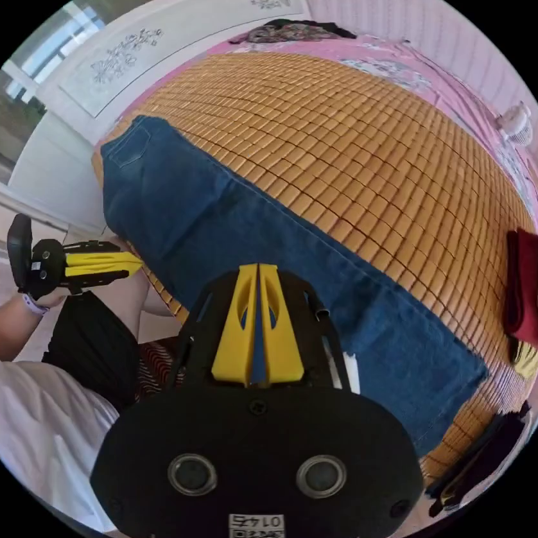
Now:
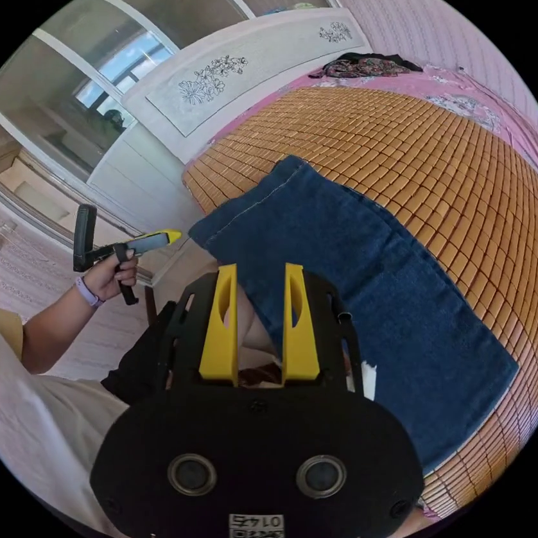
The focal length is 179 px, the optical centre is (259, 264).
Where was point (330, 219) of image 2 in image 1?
[185, 189]
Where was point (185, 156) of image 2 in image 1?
[94, 138]
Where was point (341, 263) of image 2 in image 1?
[188, 233]
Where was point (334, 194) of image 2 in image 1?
[195, 163]
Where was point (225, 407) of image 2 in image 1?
on the gripper
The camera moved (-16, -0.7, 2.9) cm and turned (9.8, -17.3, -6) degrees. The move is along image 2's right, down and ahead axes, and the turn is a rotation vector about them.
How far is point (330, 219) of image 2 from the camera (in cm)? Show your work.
Same point in image 1: (185, 189)
Lens distortion: too large to triangulate
Estimated depth ≈ 31.7 cm
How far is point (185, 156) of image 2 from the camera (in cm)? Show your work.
Same point in image 1: (94, 138)
Lens distortion: too large to triangulate
Estimated depth ≈ 87.4 cm
